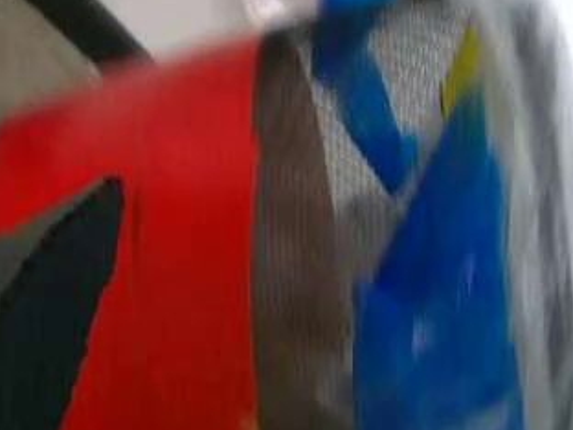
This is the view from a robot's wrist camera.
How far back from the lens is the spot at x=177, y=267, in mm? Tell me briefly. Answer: 222 mm or so.
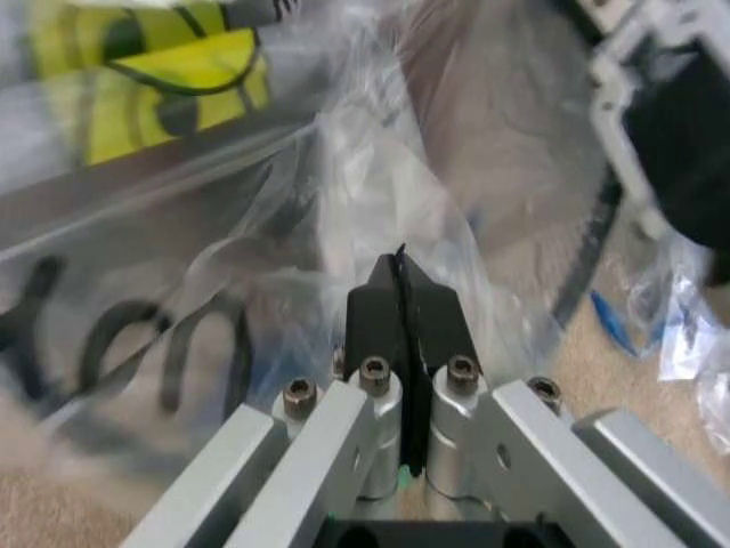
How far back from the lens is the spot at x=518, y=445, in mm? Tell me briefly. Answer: 69 mm or so.
